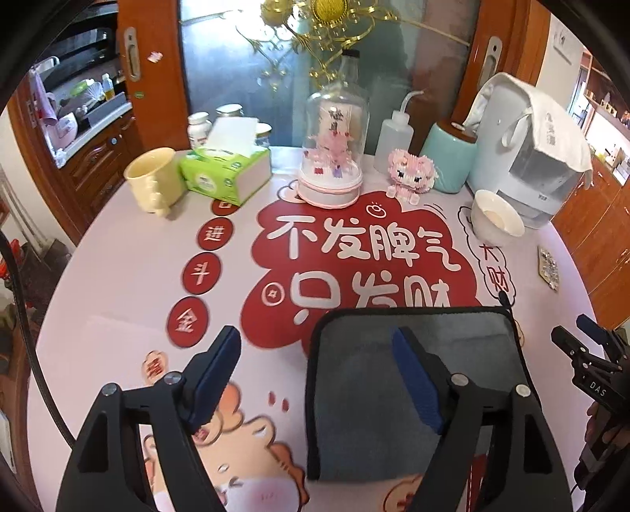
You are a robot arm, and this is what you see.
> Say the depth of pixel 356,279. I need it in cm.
~29.8 cm
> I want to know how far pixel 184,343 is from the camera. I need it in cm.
~23.3 cm
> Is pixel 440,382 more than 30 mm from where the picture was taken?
yes
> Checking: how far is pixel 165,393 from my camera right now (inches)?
~2.5 in
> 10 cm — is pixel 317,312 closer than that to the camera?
no
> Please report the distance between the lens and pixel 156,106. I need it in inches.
~15.5 in
